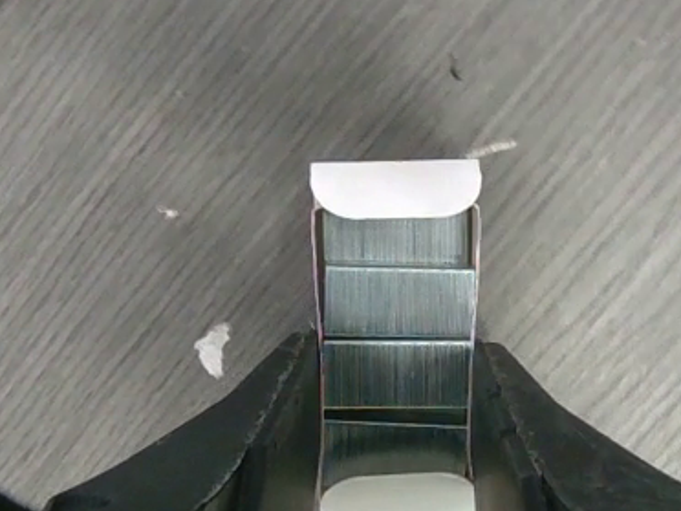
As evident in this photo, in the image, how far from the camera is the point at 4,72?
0.15 metres

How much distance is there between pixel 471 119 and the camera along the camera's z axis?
5.78 inches

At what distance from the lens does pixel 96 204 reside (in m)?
0.15

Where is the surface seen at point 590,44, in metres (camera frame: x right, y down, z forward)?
(0.047, -0.039, 0.144)

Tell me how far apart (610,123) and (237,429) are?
3.62 inches

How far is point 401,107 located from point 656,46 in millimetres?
49

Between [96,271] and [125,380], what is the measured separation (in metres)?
0.02

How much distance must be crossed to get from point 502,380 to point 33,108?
0.10 metres

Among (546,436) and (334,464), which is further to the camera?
(334,464)

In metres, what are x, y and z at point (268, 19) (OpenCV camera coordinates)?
(-0.013, -0.043, 0.146)

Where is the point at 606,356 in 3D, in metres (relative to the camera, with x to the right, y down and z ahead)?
(0.052, 0.020, 0.151)

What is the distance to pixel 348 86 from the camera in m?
0.15

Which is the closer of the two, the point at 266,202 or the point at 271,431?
the point at 271,431

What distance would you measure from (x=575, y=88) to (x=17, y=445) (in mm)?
127

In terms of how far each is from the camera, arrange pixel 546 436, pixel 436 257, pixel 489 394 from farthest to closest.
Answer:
pixel 436 257 → pixel 489 394 → pixel 546 436

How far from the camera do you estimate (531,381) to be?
115mm

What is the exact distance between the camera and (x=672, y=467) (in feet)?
0.50

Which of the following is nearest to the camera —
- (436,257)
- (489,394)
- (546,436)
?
(546,436)

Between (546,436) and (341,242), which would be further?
(341,242)

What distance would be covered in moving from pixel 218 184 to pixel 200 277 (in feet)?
0.06

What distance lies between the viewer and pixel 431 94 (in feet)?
0.48

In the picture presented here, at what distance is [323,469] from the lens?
13.9cm

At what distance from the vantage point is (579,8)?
143mm
